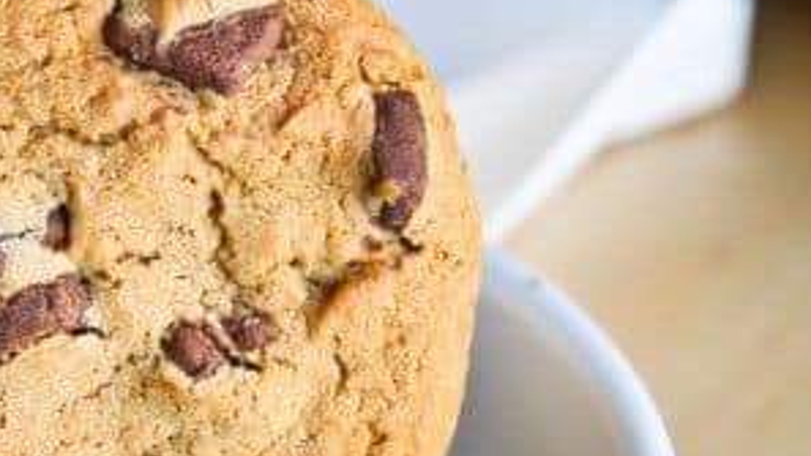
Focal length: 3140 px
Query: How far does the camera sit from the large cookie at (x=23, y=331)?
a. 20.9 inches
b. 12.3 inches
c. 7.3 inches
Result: b. 12.3 inches
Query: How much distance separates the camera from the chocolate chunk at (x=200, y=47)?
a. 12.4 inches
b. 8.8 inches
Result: a. 12.4 inches
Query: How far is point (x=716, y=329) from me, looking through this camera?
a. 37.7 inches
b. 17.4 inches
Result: b. 17.4 inches
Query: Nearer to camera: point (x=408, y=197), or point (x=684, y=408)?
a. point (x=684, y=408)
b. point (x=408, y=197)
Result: b. point (x=408, y=197)
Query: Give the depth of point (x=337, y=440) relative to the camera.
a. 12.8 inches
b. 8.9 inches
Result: a. 12.8 inches
